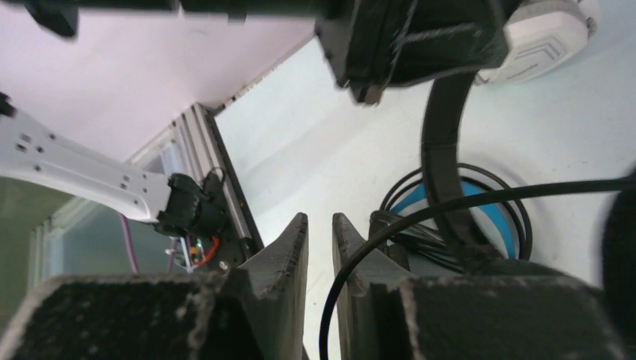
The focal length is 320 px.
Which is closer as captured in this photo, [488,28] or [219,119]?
[488,28]

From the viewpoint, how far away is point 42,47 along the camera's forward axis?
1.760 ft

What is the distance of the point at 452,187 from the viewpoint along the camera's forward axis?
0.588 feet

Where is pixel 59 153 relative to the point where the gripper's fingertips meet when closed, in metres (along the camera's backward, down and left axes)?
(-0.187, -0.047, 0.274)

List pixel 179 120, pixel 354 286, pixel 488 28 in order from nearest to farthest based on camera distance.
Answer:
pixel 354 286 < pixel 488 28 < pixel 179 120

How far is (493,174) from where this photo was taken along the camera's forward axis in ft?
1.257

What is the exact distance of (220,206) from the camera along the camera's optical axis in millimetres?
574

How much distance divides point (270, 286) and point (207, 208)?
0.493m

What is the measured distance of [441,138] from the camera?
18.3 centimetres

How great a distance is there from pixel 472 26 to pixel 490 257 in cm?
10.7

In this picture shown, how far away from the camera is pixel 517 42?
36.8cm

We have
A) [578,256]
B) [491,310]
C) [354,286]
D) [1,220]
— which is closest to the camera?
[491,310]

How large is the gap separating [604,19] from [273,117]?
0.511 metres

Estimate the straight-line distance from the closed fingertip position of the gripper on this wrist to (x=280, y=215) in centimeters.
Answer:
38.9

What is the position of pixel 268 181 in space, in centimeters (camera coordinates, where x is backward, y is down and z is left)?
(-56.6, 0.2, 9.2)

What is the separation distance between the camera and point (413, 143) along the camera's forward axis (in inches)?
18.65

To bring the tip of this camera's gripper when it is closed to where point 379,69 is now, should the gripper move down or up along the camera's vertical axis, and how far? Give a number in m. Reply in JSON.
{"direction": "up", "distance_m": 0.063}

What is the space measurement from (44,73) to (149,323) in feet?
2.440

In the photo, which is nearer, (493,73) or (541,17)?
(541,17)

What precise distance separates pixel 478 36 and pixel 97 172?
406mm

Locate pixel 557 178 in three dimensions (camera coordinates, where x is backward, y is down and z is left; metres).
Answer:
(-0.380, -0.002, -0.281)

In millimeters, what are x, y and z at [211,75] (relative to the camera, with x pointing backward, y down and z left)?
(-704, -230, 238)

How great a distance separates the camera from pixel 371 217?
409 millimetres

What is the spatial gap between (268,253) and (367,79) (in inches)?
2.85

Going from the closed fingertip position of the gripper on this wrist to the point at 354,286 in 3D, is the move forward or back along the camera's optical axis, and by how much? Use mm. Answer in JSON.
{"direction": "back", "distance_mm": 82}

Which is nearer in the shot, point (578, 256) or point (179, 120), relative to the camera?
point (578, 256)

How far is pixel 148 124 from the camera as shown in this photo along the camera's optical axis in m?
0.729
